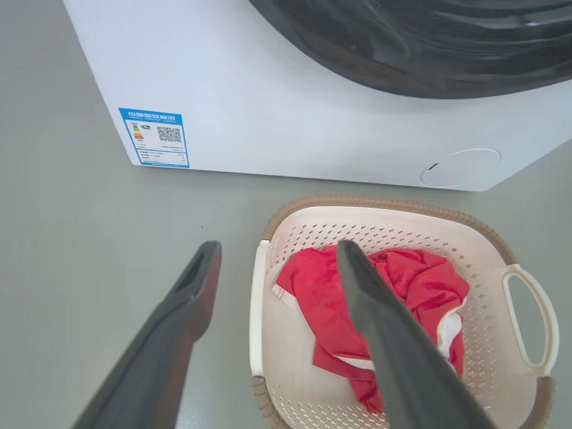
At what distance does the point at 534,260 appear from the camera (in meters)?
0.543

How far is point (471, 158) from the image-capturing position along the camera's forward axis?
1.437 ft

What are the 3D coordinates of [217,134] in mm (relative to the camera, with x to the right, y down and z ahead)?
(-90, -104, 390)

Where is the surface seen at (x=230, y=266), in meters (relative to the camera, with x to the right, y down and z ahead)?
(-0.081, 0.076, 0.429)

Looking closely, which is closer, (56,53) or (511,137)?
(511,137)

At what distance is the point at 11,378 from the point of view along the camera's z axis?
0.328m

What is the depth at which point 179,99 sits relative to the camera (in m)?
0.337

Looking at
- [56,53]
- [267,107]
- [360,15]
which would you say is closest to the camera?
[360,15]

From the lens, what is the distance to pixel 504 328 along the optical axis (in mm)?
328

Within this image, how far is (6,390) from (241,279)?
307 millimetres

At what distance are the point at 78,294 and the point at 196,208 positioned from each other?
0.196m

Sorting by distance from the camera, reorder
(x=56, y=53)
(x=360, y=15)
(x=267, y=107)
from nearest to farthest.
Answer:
1. (x=360, y=15)
2. (x=267, y=107)
3. (x=56, y=53)

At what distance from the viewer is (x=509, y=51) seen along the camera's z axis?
261 millimetres

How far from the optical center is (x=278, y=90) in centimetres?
32.4

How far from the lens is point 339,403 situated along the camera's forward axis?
1.144ft

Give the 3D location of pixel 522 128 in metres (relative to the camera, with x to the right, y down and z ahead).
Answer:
(0.304, -0.111, 0.380)

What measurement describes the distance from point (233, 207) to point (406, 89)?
0.964 ft

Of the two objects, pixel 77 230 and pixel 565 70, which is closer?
pixel 565 70

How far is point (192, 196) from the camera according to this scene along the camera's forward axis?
47.0 cm

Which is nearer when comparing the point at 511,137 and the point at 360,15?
the point at 360,15

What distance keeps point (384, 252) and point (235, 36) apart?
12.49 inches

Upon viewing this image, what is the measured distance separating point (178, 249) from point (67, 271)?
0.147 metres

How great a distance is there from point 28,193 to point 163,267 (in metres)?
0.237
